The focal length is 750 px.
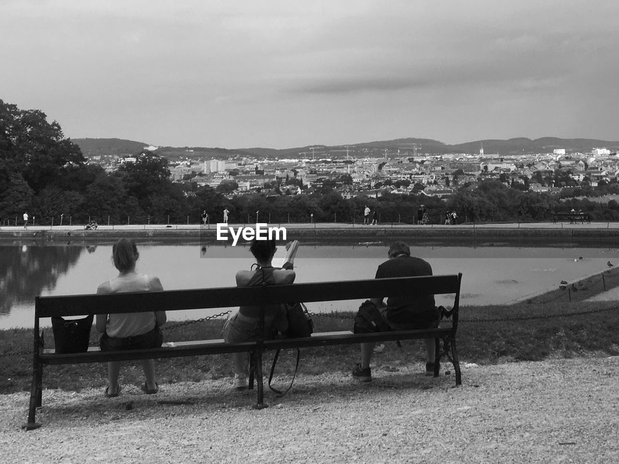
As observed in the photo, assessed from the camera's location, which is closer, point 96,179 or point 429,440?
point 429,440

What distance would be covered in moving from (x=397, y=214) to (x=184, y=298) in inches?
1588

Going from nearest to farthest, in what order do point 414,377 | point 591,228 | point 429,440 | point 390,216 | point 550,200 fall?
1. point 429,440
2. point 414,377
3. point 591,228
4. point 390,216
5. point 550,200

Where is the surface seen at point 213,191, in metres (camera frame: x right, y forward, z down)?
(-6.57, 51.58, -2.81)

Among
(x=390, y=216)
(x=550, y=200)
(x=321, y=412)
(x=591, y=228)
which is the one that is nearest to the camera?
(x=321, y=412)

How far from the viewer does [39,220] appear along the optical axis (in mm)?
44830

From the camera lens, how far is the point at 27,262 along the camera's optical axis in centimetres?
2628

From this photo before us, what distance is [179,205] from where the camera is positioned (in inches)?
1918

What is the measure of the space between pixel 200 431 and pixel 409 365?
203 cm

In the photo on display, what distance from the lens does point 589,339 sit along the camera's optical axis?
6.01 m

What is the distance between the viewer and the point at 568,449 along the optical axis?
3215 mm

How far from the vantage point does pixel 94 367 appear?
5395 mm

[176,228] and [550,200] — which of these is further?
[550,200]

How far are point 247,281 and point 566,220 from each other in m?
36.2

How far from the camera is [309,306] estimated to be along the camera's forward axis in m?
12.5

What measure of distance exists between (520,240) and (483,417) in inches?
1155

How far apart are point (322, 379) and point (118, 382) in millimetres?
1336

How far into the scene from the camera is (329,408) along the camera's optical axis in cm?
414

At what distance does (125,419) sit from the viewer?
4107 millimetres

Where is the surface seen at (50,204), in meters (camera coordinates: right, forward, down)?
(-15.61, 45.41, -1.68)

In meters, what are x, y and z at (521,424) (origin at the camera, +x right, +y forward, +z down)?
(1.03, 3.59, 0.93)

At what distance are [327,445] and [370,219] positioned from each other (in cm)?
3670

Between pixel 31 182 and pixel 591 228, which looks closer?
pixel 591 228
